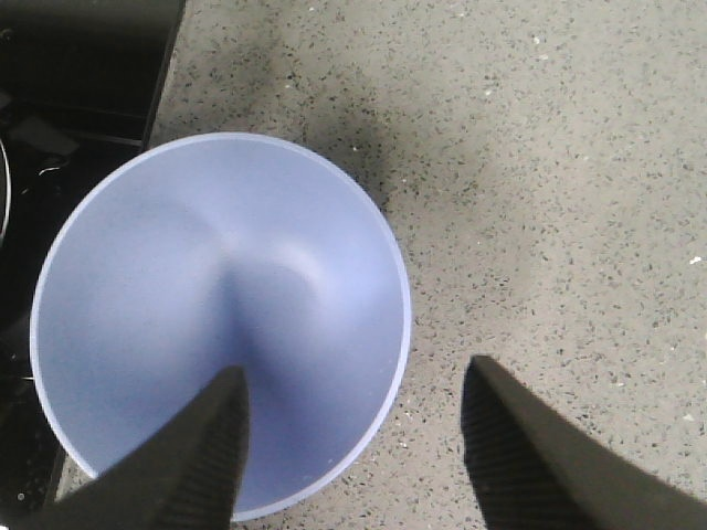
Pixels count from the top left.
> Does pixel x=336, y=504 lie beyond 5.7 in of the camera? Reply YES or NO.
YES
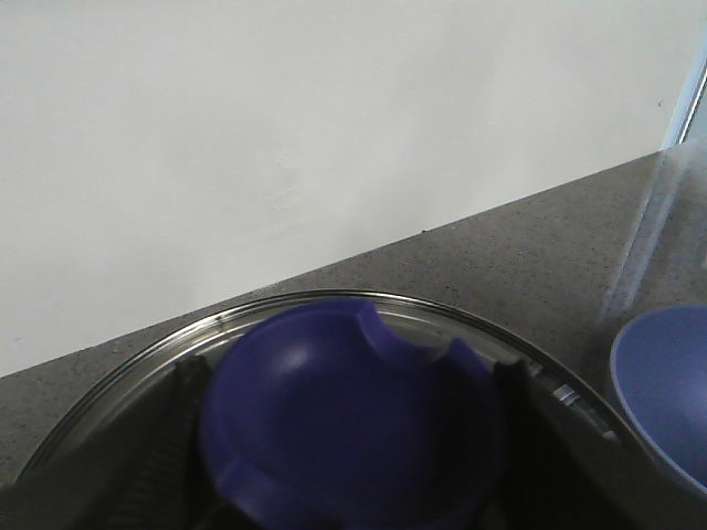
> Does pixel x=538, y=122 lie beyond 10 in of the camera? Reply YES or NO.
YES
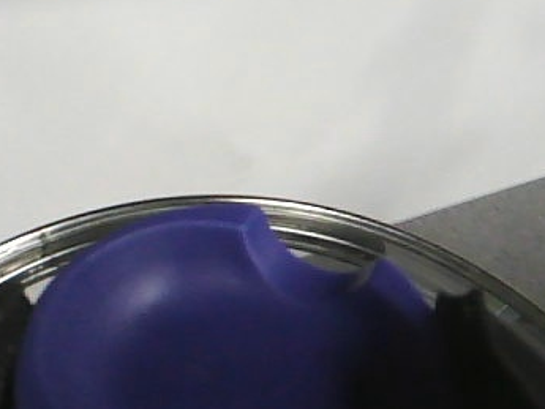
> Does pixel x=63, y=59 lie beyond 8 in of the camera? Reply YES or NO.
YES
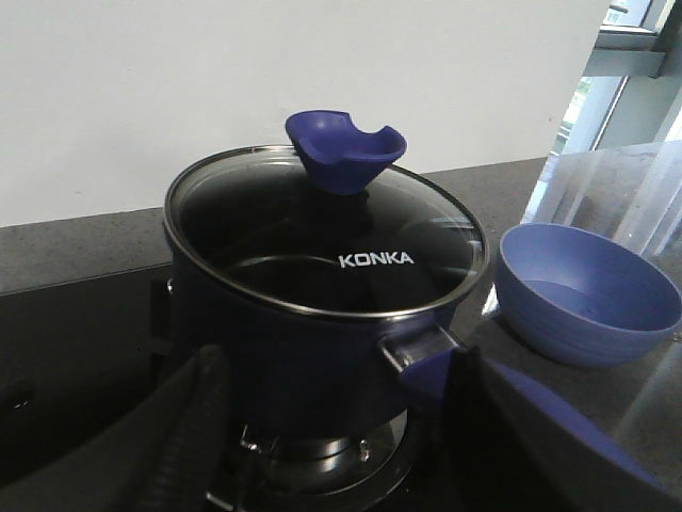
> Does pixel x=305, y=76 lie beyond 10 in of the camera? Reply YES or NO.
YES
